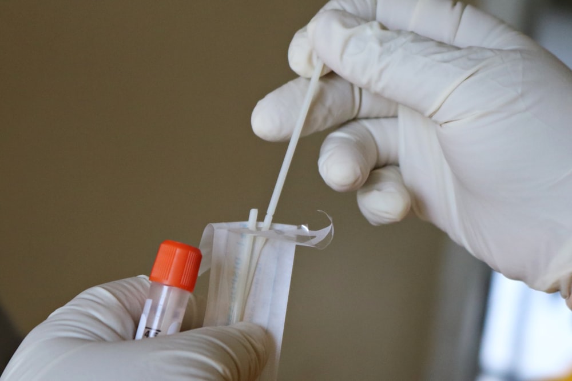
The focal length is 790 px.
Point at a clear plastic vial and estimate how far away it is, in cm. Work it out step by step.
Pixel: (169, 289)
Endpoints: (152, 336), (184, 244)
Apparent size = √((184 − 152)² + (336 − 244)²) = 97 px
True size ≈ 3.3 cm
Depth = focal length × true size ÷ apparent size = 790 × 3.3 ÷ 97 = 26.9 cm
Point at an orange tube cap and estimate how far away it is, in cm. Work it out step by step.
Pixel: (177, 265)
Endpoints: (153, 265), (200, 265)
Apparent size = 200 − 153 = 47 px
True size ≈ 1.5 cm
Depth = focal length × true size ÷ apparent size = 790 × 1.5 ÷ 47 = 25.2 cm
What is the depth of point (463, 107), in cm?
28.7
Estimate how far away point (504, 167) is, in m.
0.293
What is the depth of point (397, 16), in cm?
31.7
